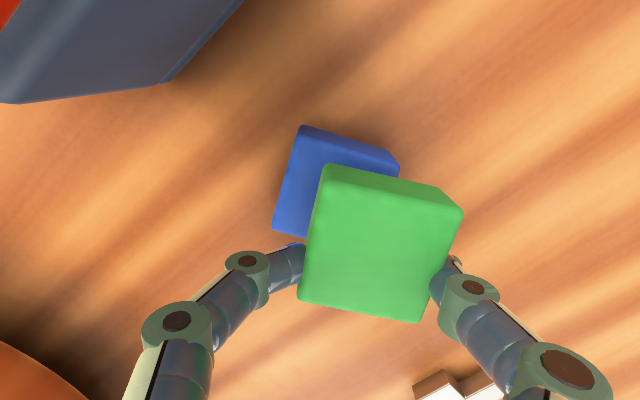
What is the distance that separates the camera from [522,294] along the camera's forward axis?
0.478ft

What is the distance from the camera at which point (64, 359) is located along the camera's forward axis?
16.1 cm

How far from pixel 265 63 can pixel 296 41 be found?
0.041ft

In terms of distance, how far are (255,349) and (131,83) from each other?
0.129 m

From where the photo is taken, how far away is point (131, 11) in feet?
0.186

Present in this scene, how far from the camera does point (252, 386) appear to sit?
0.168 m

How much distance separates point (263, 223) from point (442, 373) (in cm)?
11.7

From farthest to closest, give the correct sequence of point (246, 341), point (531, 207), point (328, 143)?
point (246, 341), point (531, 207), point (328, 143)

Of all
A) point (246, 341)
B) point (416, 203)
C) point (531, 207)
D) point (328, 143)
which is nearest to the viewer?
point (416, 203)

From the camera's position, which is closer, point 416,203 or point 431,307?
point 416,203

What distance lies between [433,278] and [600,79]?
0.313 ft

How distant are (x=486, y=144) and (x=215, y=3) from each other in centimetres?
10.0

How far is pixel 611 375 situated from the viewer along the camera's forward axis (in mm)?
165

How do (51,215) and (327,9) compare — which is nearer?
(327,9)

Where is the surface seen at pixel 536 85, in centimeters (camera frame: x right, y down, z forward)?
(7.5, -3.9, 11.1)

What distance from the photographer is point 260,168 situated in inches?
4.83

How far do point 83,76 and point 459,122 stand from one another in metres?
0.110

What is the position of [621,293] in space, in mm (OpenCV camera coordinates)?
(135, 42, 145)

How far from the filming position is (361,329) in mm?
153

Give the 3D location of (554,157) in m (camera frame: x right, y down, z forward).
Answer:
(0.088, -0.016, 0.121)

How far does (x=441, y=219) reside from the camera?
0.077 metres

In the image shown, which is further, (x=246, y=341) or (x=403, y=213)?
(x=246, y=341)

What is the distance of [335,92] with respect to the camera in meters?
0.112
